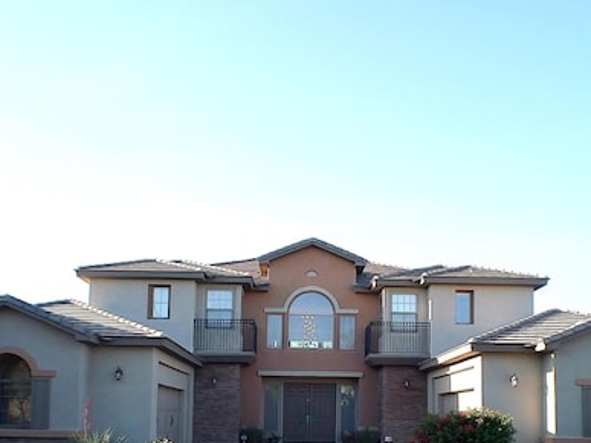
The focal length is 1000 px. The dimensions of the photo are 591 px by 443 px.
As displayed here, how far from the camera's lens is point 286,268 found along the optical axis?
36.4 m

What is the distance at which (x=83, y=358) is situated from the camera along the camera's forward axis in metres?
24.8

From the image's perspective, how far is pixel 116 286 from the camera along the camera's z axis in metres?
34.0

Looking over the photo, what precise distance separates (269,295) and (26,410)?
1256 cm

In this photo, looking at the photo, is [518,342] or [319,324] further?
[319,324]

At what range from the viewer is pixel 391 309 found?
115ft

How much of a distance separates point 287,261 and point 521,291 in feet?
27.6

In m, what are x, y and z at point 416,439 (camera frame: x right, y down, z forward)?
(3.02, 5.45, 24.94)

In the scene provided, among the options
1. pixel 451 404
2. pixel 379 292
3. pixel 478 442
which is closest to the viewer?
pixel 478 442

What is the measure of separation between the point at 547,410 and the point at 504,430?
82.4 inches

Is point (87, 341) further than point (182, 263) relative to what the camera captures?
No

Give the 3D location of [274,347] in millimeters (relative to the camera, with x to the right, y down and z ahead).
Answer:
(-766, 4531, 35903)

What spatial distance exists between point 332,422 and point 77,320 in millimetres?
13303

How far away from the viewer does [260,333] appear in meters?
35.9

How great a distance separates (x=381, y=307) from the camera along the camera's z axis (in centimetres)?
3589

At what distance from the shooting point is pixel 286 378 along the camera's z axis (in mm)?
36209

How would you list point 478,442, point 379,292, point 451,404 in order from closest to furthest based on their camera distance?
point 478,442 → point 451,404 → point 379,292

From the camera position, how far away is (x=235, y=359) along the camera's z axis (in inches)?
1348

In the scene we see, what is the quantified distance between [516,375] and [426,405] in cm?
880

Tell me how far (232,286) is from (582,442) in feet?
47.7

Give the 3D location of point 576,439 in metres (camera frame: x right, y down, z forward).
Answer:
(6.85, 5.31, 24.21)

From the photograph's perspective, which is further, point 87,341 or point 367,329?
point 367,329

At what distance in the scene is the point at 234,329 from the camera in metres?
34.5
